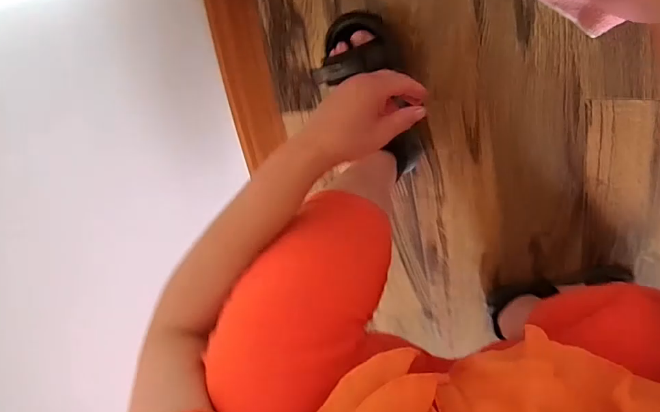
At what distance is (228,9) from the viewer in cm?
56.3

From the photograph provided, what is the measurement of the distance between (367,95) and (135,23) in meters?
0.390

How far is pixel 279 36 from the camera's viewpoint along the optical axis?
0.611 meters

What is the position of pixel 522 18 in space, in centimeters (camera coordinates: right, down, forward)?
(21.9, -22.1, 41.7)

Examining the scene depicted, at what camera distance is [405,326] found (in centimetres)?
77.9

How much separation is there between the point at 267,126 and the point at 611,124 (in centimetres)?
50.1

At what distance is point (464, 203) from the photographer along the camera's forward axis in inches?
22.96

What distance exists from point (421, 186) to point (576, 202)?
22.7 cm

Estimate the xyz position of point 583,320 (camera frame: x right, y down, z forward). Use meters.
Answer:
(0.200, 0.094, 0.282)

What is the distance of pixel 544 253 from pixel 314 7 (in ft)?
1.600

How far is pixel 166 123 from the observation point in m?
0.557

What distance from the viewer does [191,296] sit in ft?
0.987

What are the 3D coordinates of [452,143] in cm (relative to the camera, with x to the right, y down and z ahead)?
(16.5, -8.5, 54.7)

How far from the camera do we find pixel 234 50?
1.931 feet

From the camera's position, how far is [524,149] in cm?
49.3

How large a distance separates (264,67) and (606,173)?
0.523 metres

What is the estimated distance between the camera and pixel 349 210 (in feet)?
1.247

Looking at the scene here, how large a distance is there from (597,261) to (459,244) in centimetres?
21.4
